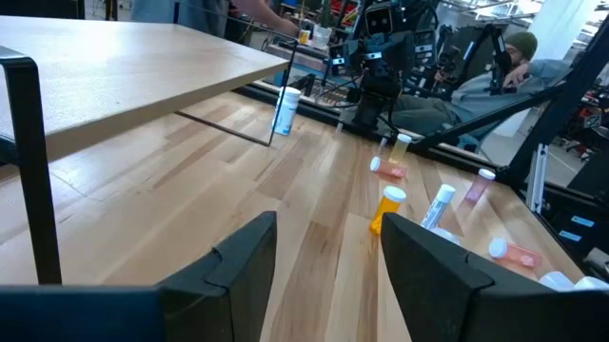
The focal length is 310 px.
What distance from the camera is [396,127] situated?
75.1cm

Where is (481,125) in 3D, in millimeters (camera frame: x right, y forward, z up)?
(384, 671, 105)

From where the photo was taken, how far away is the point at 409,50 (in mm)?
531

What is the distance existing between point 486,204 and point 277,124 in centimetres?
42.6

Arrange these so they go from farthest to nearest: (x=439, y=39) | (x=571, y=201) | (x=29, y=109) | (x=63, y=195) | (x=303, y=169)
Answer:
(x=571, y=201) > (x=439, y=39) > (x=303, y=169) > (x=63, y=195) > (x=29, y=109)

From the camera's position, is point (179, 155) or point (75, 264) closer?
point (75, 264)

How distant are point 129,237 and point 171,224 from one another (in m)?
0.039

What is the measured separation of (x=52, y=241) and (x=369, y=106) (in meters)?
0.658

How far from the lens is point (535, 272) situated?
417mm

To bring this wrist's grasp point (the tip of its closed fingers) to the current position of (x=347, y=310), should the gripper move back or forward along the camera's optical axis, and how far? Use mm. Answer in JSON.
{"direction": "forward", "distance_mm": 167}

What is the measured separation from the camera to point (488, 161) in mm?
762

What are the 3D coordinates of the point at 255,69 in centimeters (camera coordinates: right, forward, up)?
(-5.8, 34.6, 11.7)

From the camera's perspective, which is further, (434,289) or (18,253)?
(18,253)

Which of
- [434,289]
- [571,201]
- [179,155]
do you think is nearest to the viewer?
[434,289]

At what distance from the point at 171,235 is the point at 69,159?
173mm

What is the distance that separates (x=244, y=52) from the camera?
16.07 inches

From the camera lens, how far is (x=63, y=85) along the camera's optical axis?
174mm

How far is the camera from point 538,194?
63.6cm

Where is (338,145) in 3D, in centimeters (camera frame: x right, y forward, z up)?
(6.5, 63.5, 5.7)

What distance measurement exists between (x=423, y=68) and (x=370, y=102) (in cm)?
16.9

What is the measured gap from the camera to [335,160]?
0.567 m

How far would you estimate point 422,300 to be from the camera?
7.7cm

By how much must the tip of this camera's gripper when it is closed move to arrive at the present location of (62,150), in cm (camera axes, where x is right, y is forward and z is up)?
(-12.1, 2.9, 3.0)

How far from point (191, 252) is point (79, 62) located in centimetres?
17.6

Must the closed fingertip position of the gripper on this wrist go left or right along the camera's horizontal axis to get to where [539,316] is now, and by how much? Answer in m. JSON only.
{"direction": "right", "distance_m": 0.024}

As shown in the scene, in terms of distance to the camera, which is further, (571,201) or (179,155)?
(571,201)

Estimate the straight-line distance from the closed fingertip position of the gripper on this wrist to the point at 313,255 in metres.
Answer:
0.230
